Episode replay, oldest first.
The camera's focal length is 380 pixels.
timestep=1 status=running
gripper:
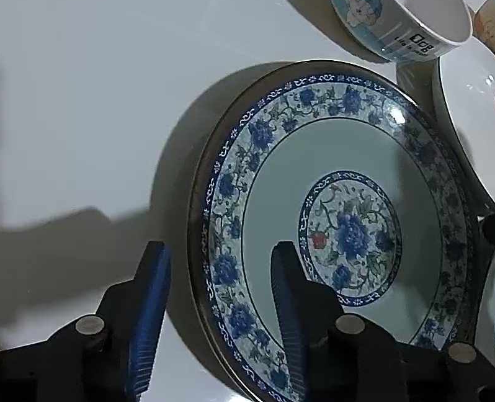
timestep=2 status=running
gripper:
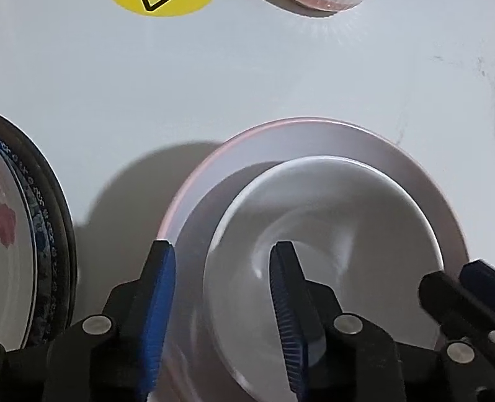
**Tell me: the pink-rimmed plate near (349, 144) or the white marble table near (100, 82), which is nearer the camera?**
pink-rimmed plate

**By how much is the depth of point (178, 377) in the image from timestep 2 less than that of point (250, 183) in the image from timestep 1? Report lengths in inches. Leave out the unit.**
2.1

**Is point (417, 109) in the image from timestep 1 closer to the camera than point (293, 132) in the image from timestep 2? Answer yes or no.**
no

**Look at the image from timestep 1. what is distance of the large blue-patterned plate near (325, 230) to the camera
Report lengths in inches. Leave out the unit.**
7.6

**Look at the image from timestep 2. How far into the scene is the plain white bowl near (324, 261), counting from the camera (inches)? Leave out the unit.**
7.5

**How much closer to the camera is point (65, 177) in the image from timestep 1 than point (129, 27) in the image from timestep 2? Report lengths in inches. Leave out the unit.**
4.2

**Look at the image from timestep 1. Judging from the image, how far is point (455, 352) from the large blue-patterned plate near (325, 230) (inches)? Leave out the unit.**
4.9

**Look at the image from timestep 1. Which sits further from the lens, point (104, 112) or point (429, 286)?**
point (429, 286)

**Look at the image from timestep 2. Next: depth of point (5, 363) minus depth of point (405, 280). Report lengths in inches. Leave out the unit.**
-4.2

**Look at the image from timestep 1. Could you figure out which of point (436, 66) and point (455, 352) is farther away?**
point (436, 66)

